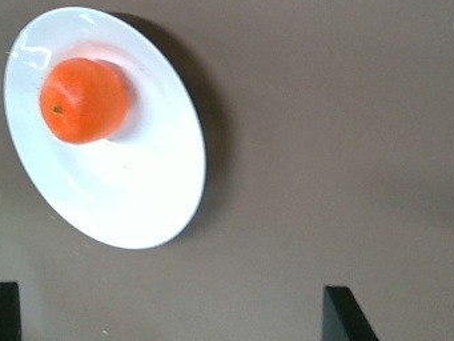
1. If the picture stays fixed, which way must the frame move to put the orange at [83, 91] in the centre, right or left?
left
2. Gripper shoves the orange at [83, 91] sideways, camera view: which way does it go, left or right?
left
